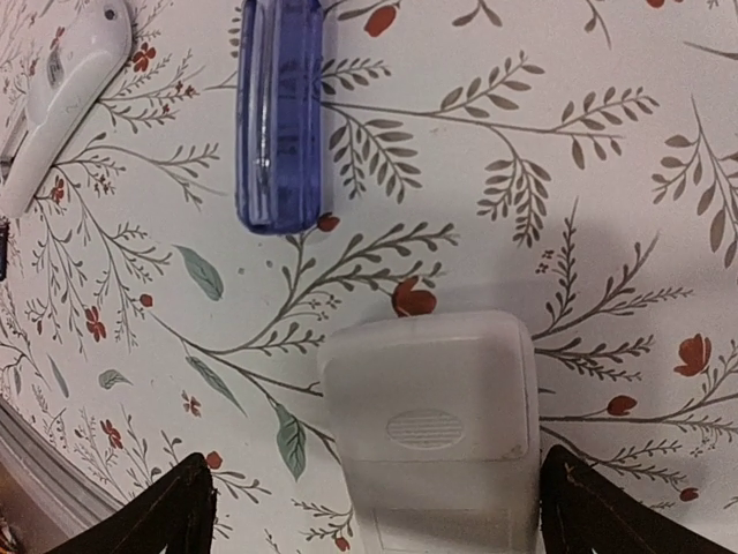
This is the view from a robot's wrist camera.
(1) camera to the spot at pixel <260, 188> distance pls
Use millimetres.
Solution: The spot at pixel <260, 188> sits about 95 mm away.
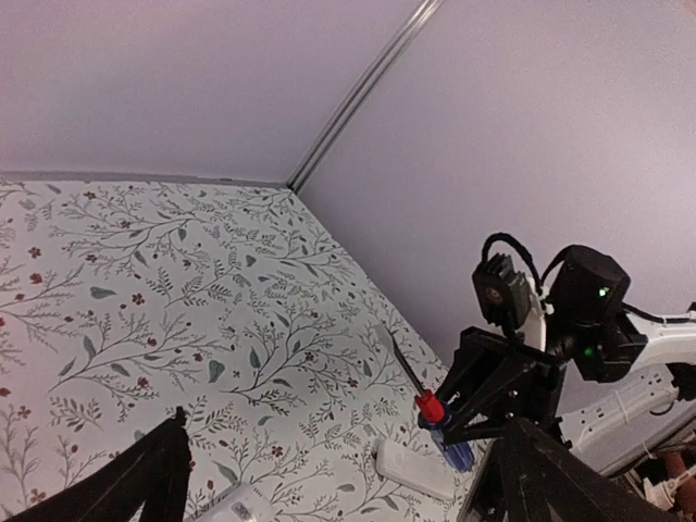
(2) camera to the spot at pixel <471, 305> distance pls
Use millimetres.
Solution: The spot at pixel <471, 305> sits about 735 mm away.
